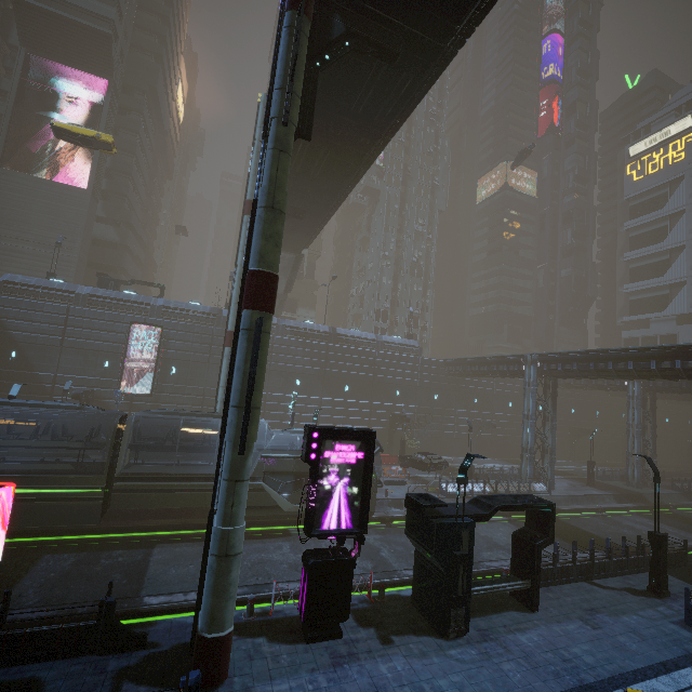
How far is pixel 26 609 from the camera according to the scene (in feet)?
34.9

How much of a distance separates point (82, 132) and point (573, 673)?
43.5m

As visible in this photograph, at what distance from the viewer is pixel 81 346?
30469 mm

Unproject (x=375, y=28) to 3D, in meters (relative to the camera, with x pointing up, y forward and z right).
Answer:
(11.16, 12.16, 1.05)

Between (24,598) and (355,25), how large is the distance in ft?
75.4

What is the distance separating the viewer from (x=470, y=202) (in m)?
79.2

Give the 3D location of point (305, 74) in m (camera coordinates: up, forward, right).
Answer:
(8.68, 11.05, -1.29)

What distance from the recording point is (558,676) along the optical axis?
31.7ft

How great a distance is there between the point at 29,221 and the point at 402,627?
51873 mm

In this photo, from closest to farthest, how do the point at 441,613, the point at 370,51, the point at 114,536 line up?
the point at 441,613, the point at 370,51, the point at 114,536

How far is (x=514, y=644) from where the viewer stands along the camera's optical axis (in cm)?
1073

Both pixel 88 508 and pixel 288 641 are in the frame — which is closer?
pixel 288 641

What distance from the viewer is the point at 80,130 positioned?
94.4 ft

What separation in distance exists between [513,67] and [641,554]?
9270 cm

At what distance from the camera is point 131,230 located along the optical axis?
4788 centimetres

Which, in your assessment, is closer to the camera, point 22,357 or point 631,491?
point 22,357

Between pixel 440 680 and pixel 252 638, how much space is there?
5.24 m

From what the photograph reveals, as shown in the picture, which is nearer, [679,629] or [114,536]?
[679,629]

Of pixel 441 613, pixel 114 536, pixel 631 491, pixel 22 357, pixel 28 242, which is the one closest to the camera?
pixel 441 613

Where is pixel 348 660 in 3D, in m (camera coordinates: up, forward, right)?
(-8.60, 9.47, 0.07)

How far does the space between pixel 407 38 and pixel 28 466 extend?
23.2m

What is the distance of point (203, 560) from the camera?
916 centimetres

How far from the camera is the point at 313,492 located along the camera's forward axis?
10.3 m
